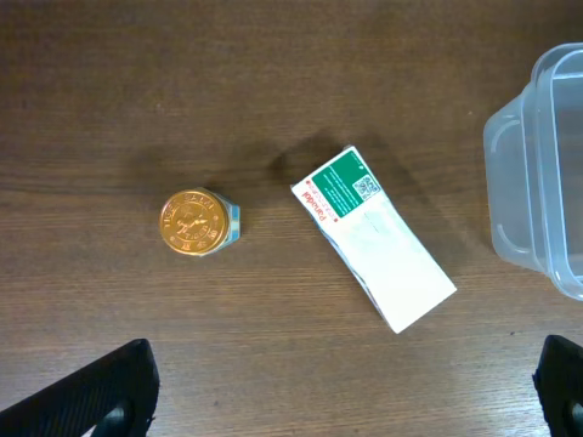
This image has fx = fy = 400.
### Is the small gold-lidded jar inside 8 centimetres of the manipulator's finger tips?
no

